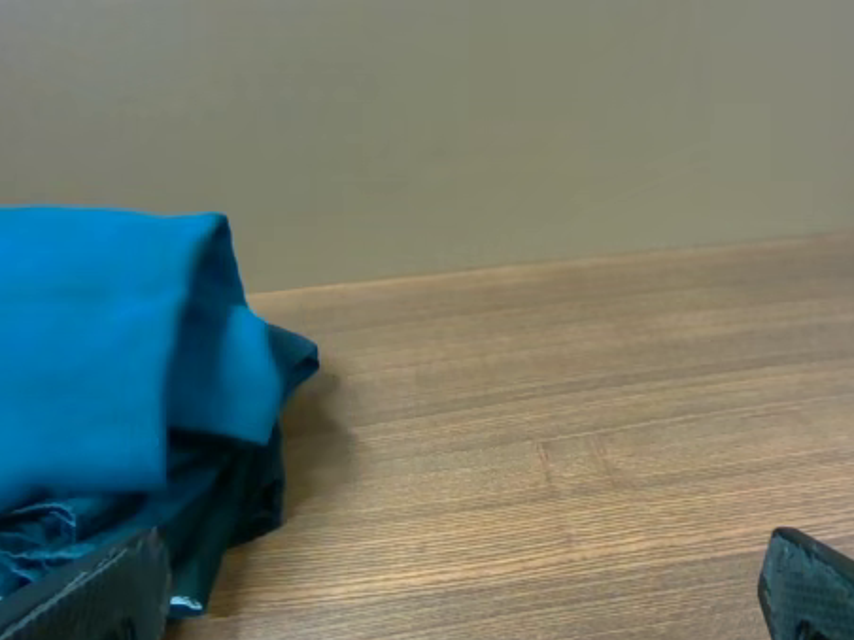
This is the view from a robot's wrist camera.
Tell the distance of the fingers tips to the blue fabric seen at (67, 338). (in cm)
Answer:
26.1 cm.
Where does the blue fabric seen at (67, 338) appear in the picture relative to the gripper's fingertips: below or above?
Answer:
Above.
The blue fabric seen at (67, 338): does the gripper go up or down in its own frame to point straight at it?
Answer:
Down.
